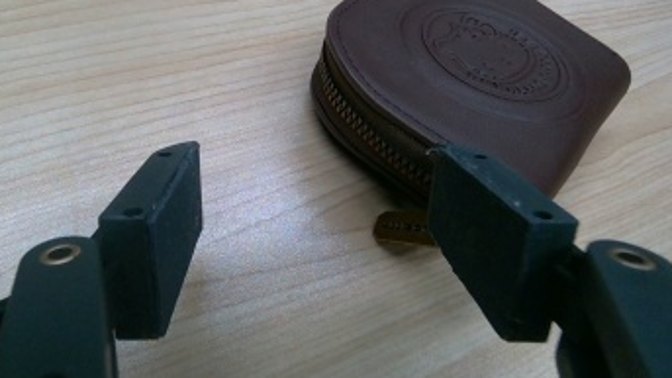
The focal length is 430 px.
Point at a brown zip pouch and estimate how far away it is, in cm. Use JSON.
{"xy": [457, 65], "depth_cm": 13.0}
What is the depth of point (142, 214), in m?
0.068
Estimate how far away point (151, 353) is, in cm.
10.2
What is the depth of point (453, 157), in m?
0.085
